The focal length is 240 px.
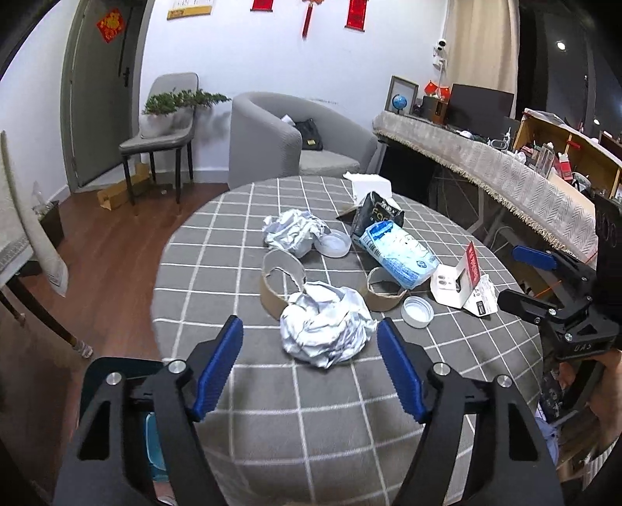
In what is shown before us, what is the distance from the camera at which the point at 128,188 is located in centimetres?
105.7

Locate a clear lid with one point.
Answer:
(332,243)

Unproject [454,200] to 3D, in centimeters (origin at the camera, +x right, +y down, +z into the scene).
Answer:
(99.6, -39.6, 138.7)

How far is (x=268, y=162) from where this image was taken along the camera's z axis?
92.0 centimetres

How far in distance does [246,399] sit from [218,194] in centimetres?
152.4

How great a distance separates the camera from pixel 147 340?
62.3 centimetres

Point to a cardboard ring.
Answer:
(278, 283)

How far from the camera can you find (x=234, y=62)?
109.7 cm

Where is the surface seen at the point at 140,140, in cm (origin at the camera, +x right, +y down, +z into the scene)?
(-95.3, -66.2, 97.1)

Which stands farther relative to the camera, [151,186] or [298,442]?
[151,186]

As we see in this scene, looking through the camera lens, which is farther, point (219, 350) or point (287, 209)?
point (287, 209)

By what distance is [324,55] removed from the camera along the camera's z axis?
1166mm

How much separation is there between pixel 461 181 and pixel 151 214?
1.974m

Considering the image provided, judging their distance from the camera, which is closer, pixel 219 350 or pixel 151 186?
pixel 219 350

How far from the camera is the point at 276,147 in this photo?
0.847m

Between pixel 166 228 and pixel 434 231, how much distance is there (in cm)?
121.4

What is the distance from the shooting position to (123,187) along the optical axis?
47.27 inches

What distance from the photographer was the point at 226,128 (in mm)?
1385

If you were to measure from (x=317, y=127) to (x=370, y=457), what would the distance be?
1.556 metres
